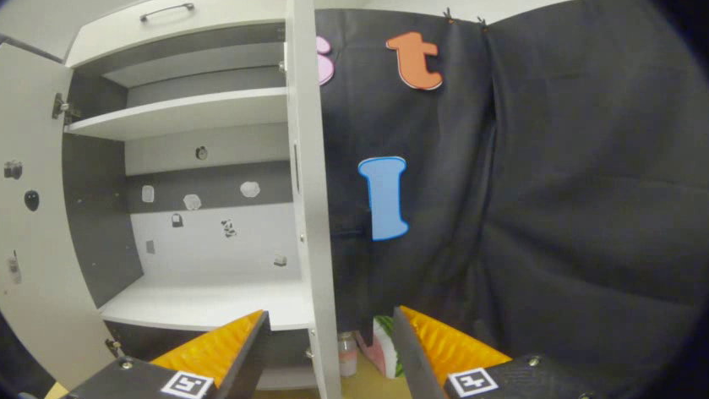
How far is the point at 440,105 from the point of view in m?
0.94

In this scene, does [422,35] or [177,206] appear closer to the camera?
[177,206]

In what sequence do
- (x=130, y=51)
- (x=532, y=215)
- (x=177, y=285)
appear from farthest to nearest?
1. (x=532, y=215)
2. (x=177, y=285)
3. (x=130, y=51)

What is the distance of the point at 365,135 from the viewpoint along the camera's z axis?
2.932ft

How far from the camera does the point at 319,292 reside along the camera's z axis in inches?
6.70

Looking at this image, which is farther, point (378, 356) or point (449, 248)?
point (449, 248)

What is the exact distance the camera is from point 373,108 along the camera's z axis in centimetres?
89.2

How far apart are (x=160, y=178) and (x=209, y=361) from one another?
2.313 ft

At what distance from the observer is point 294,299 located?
0.60m

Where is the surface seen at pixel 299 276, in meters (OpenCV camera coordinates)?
(-0.155, 0.250, 0.743)

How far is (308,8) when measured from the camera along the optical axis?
14.6 cm

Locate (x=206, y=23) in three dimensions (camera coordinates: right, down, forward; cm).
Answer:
(-25.7, -36.7, 33.9)

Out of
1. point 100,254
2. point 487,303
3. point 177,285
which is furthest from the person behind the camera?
point 487,303

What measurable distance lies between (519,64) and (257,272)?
4.115 ft

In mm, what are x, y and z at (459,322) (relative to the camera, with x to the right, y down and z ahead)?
(506, 650, 1097)

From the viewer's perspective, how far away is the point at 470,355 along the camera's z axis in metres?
0.09

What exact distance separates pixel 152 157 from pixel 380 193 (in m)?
0.72

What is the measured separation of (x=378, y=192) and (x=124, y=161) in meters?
0.81

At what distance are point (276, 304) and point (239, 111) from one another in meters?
0.49

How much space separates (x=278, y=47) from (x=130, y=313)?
76.1cm

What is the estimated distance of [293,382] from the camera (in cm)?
52.9

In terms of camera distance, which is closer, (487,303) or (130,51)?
(130,51)

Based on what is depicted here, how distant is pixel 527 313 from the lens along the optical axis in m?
0.80
